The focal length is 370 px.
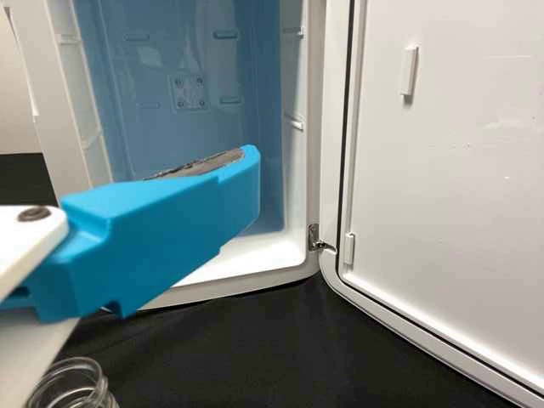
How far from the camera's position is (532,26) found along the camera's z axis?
8.47 inches

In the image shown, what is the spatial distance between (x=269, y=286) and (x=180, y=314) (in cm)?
10.5

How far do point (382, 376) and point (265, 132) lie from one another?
329 mm

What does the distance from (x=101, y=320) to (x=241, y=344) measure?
0.523ft

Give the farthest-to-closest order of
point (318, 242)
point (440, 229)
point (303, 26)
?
point (318, 242) → point (303, 26) → point (440, 229)

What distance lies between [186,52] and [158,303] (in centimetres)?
33.2

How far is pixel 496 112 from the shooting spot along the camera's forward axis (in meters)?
0.242

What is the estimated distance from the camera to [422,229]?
0.311 metres

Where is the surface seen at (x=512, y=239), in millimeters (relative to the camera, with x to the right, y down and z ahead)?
(167, 24, 256)

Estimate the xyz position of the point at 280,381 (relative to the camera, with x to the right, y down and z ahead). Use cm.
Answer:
(1.1, 15.4, 32.4)

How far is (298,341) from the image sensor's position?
36.2cm

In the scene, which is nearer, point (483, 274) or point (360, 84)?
point (483, 274)

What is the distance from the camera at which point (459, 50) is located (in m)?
0.250

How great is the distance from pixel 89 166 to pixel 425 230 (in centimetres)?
30.3

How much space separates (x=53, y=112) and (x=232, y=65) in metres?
0.278

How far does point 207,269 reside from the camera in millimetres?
433

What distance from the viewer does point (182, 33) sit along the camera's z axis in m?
0.498

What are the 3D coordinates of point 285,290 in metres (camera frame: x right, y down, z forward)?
(0.019, 0.100, 0.432)

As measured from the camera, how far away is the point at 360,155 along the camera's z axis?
0.339 meters

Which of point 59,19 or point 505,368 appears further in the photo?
point 59,19

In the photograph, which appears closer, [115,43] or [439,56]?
[439,56]

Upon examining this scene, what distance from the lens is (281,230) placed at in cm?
49.5

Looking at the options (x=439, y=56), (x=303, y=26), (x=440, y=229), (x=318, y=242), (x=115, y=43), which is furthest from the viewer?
(x=115, y=43)
